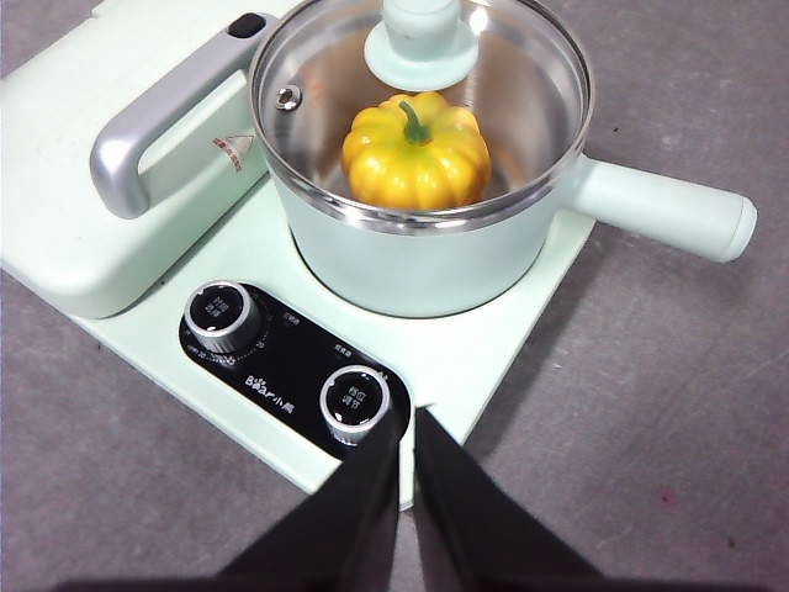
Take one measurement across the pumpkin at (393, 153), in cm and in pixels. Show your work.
Physical size ~ 7.9 cm
Edges: (340, 157), (488, 147)
Apparent size = sqrt((488 - 340)**2 + (157 - 147)**2) = 148 px
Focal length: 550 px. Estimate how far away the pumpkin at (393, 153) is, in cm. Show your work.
Distance from the camera = focal length * physical size / apparent size = 550 * 7.9 / 148 = 29.4 cm
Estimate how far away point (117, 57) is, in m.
0.354
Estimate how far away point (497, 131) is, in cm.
30.2
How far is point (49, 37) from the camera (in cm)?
50.2
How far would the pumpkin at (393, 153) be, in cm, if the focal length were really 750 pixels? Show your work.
Distance from the camera = focal length * physical size / apparent size = 750 * 7.9 / 148 = 40.0 cm
